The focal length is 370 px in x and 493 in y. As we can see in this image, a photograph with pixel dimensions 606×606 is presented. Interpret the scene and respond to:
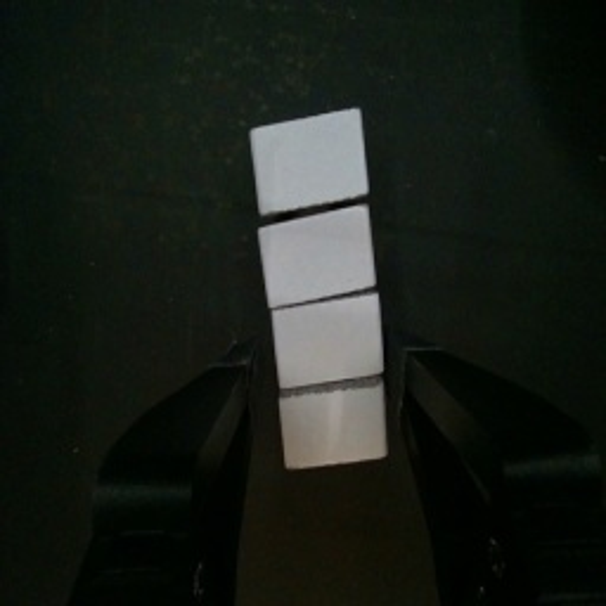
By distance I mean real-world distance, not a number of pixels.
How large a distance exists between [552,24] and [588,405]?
0.125 meters

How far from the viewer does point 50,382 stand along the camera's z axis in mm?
190

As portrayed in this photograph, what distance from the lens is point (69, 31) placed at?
16.9 cm

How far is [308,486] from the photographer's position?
0.185m

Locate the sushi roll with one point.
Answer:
[323,297]

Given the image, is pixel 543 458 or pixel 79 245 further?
pixel 79 245

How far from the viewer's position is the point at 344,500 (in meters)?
0.184

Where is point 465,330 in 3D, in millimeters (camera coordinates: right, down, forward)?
(74, 9, 169)

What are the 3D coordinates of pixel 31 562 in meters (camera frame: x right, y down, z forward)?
(-0.149, 0.107, 0.203)

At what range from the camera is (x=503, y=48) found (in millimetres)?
155

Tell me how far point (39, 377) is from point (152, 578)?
0.544 feet

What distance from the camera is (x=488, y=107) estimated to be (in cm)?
15.8

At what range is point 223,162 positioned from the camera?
0.171m

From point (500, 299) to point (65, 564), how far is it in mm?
248

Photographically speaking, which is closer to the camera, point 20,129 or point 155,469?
point 155,469

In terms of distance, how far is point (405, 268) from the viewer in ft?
0.553

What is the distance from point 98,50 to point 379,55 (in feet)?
0.420
